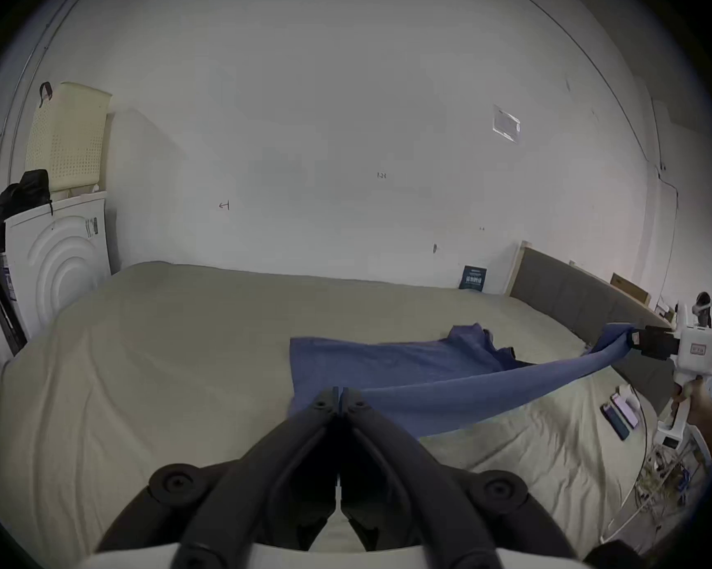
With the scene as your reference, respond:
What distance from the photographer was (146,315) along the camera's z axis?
0.453 metres

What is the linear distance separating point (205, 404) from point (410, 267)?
1.004 m

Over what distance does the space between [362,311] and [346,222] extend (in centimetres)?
42.6

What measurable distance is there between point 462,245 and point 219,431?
1.233 m

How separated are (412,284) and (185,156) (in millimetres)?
1207

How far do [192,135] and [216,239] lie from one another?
1.556 feet

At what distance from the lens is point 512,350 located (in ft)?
1.758

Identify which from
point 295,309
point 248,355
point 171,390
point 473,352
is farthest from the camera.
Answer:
point 295,309

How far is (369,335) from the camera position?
599mm

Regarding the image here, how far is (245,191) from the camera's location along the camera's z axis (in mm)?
831

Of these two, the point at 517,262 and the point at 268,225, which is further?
the point at 517,262

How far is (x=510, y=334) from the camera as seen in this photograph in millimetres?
726

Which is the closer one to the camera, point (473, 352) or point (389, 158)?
point (473, 352)

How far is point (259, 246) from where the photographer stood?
0.929m

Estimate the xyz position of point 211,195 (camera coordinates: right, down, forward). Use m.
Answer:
(-0.589, -0.377, 0.801)

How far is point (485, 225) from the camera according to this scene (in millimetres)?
1124

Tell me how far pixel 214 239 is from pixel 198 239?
3.20 inches

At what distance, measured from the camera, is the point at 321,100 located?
0.749 metres

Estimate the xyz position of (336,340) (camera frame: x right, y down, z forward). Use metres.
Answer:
(-0.047, 0.134, 0.545)

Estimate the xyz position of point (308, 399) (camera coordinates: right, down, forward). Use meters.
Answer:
(-0.079, 0.196, 0.361)

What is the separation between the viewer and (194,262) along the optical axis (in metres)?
0.878

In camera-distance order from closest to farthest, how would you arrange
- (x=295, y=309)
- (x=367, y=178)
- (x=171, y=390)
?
(x=171, y=390), (x=295, y=309), (x=367, y=178)
